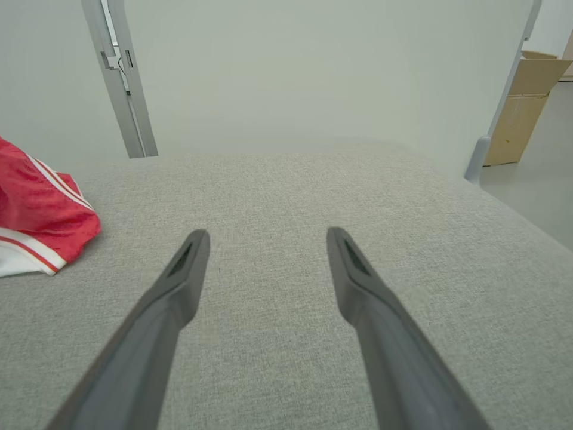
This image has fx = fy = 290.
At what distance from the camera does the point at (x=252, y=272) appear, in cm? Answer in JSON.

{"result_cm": 24.9}

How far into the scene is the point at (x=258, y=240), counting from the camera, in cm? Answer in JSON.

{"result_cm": 27.9}

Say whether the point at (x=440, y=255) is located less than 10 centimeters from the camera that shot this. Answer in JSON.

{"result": false}

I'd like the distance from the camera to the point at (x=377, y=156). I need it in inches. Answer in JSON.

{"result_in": 18.6}

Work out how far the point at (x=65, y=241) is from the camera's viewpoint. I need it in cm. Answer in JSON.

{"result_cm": 24.0}

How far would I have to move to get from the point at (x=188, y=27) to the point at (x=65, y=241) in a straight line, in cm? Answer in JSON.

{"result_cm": 58.2}

